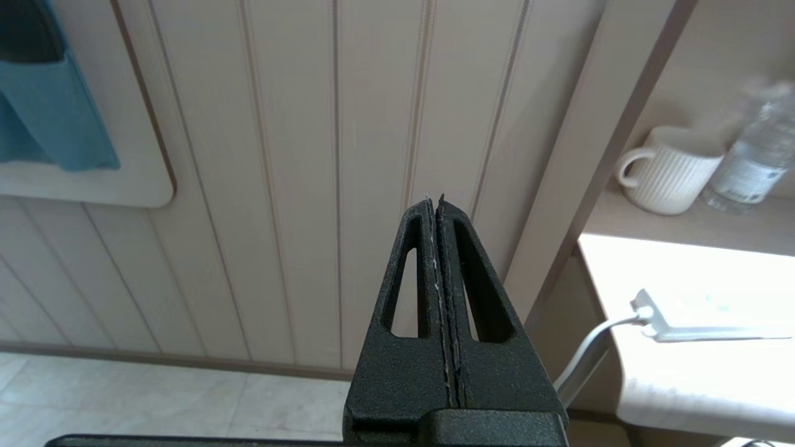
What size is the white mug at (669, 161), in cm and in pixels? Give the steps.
True size ≈ 12.4 cm
Endpoints: (639, 206), (690, 130)
Apparent size = √((690 - 639)² + (206 - 130)²) = 92 px
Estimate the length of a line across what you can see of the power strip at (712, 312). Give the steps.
True size ≈ 4.3 cm
Endpoints: (712, 295), (712, 339)
Apparent size = 339 - 295 = 44 px
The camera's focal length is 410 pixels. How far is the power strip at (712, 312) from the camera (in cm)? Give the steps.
Distance from the camera = focal length · true size / apparent size = 410 · 4.3 / 44 = 40.1 cm
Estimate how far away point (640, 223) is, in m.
0.529
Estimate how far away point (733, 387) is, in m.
0.362
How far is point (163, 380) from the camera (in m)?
1.039
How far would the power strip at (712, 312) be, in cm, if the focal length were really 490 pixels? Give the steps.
Distance from the camera = focal length · true size / apparent size = 490 · 4.3 / 44 = 47.9 cm
